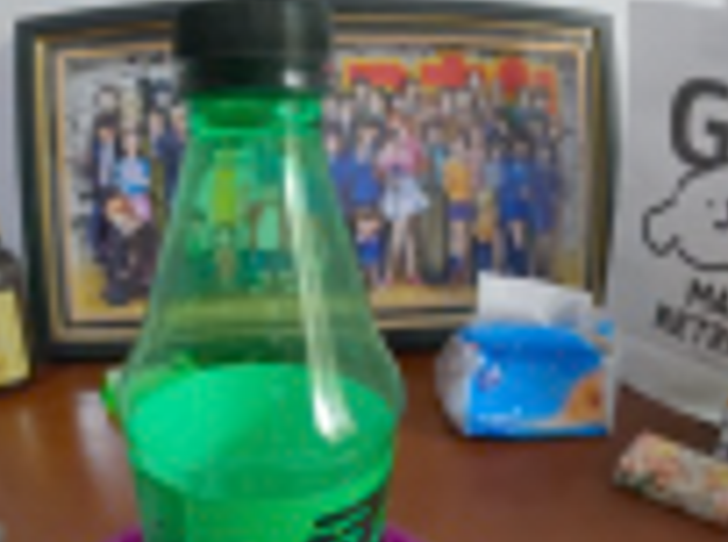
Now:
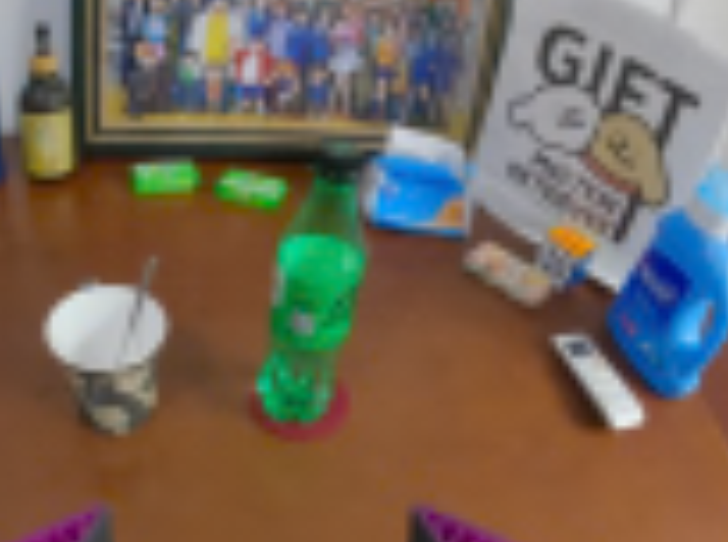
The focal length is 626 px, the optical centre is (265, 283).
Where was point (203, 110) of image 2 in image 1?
[214, 293]
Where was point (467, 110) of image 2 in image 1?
[581, 250]
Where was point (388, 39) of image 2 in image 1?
[459, 161]
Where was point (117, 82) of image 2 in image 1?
[90, 256]
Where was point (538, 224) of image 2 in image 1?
[712, 391]
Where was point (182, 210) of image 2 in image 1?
hidden
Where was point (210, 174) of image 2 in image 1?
hidden
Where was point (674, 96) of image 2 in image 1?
out of view
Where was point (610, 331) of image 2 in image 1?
out of view
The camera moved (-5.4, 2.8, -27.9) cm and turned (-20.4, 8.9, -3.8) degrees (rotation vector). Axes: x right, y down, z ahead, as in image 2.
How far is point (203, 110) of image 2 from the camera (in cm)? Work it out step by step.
Same point in image 1: (214, 293)
Lens distortion: small
Without the rotation = (214, 293) rotated by (20.4, -8.9, 3.8) degrees = (114, 51)
Parallax in x = 114 - 203 = -89 px
Pixels from centre = 114 - 265 = -151 px
Depth = (focal length * move right - pixels from centre * move ahead) / parallax = (626 * (-5.4) - (-151) * (-27.9)) / (-89) = (-3380.4 - 4212.9) / (-89) = -7593.3 / (-89) = 85.3 cm
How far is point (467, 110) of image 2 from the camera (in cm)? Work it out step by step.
Same point in image 1: (581, 250)
Lens distortion: too large to triangulate
Depth by eye: about 88.1 cm
